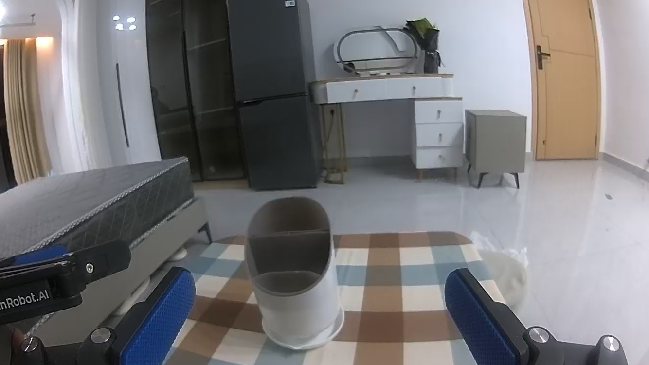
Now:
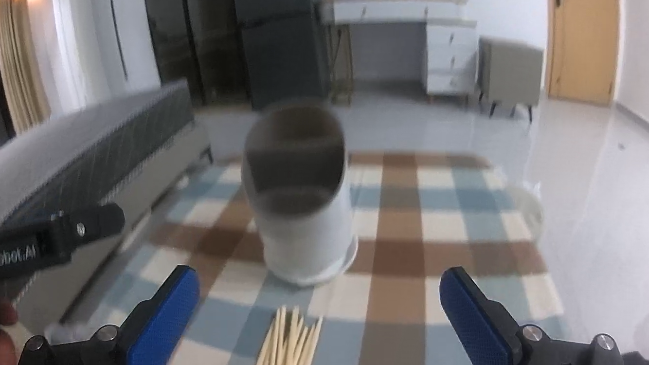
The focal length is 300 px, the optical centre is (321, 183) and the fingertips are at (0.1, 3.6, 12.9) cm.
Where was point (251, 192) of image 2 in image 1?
[253, 271]
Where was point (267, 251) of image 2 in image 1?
[265, 321]
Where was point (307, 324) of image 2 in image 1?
out of view
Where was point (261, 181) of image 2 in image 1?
[260, 264]
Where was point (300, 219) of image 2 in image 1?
[294, 294]
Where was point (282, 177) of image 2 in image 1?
[278, 263]
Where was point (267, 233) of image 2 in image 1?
[265, 306]
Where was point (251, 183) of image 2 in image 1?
[252, 263]
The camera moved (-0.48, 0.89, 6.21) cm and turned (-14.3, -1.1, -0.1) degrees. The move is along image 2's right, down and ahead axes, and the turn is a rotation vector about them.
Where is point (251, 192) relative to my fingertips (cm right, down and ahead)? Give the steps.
In image 1: (253, 271)
Lens distortion: too large to triangulate
Depth ≈ 29.9 cm
Right of the camera ≈ -7.1 cm
Down from the camera ≈ 1.0 cm
From the fingertips = (right, down, depth) − fingertips = (-7.1, 1.0, 29.9) − (0.1, 3.6, 12.9) = (-7.2, -2.6, 17.0) cm
Between the fingers? no
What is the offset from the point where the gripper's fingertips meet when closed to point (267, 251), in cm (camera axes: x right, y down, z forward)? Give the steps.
In image 1: (265, 321)
Lens distortion: too large to triangulate
Depth ≈ 32.8 cm
Right of the camera ≈ -6.1 cm
Down from the camera ≈ 7.7 cm
From the fingertips = (right, down, depth) − fingertips = (-6.1, 7.7, 32.8) − (0.1, 3.6, 12.9) = (-6.2, 4.1, 19.9) cm
Between the fingers? no
